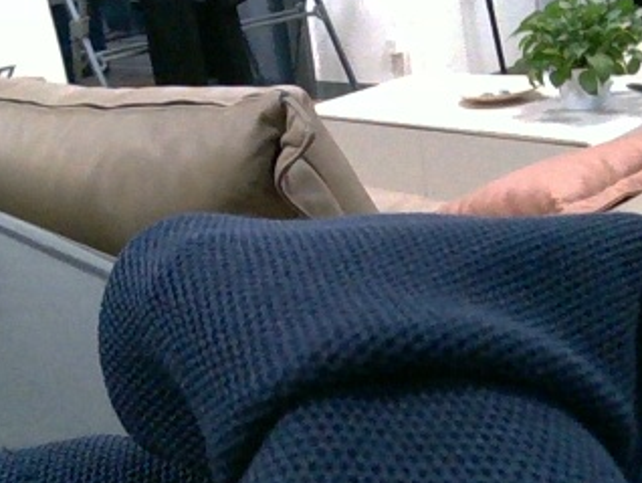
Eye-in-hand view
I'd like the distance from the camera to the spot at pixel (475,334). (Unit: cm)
6.6 cm.
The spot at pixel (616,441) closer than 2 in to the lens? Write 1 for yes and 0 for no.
0
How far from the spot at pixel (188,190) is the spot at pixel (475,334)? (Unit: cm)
64.0 cm.
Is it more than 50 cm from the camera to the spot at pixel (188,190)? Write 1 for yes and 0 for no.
1
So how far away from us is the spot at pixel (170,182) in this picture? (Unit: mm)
702 mm.
